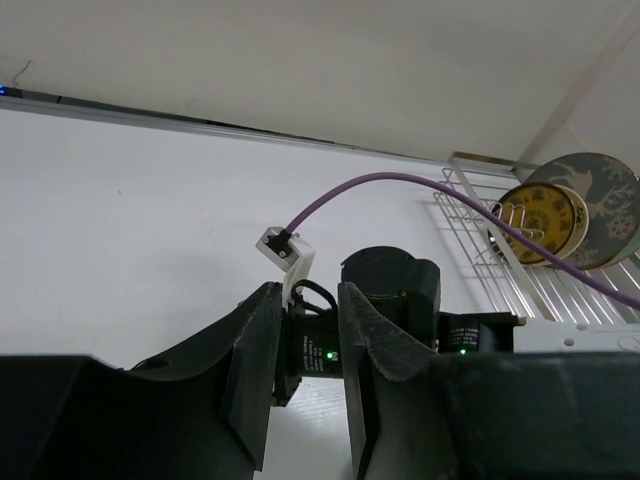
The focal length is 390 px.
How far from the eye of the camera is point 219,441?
65 millimetres

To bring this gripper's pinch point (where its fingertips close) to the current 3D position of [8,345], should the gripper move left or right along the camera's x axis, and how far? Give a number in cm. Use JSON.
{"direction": "left", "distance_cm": 29.1}

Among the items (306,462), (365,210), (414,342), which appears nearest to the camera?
(414,342)

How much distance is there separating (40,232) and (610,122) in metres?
1.030

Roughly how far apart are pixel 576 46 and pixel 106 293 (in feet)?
3.059

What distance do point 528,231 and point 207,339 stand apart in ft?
2.331

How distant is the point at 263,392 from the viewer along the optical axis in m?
0.105

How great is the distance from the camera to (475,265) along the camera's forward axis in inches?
26.82

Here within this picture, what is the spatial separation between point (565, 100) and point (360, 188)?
0.548 m

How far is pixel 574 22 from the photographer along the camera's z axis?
72.9 centimetres

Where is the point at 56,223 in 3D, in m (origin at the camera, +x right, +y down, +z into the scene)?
(-0.320, -0.027, 0.465)

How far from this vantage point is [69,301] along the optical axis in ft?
1.347

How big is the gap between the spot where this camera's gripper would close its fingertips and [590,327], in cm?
24.1

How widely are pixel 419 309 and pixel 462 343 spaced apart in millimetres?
64

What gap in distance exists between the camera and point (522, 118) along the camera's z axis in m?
0.884

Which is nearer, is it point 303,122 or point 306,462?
point 306,462

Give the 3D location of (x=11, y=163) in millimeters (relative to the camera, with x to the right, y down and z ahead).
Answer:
(-402, -106, 499)

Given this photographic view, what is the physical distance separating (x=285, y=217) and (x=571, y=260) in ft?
1.629

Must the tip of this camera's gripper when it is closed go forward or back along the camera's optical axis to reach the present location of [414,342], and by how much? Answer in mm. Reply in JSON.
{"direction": "back", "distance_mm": 62}

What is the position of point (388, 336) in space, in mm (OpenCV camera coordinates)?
(15, 21, 90)

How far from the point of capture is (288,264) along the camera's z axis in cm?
34.3

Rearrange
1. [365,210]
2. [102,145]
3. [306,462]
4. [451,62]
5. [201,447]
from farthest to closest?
[451,62]
[365,210]
[102,145]
[306,462]
[201,447]

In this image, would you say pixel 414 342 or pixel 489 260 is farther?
pixel 489 260

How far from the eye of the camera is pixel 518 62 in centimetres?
76.8

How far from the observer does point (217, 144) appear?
0.665 meters

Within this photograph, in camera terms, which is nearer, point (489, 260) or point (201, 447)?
point (201, 447)

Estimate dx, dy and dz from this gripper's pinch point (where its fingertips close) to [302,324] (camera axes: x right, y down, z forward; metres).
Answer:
(-0.012, 0.051, 0.184)
